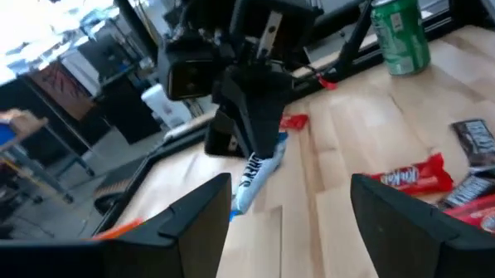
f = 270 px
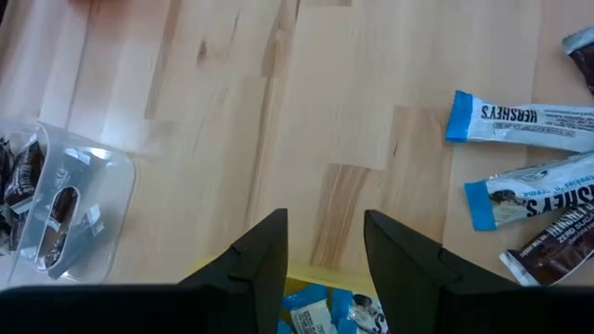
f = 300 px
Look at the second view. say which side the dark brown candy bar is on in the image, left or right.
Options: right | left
right
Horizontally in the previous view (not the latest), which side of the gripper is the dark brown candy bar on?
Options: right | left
right
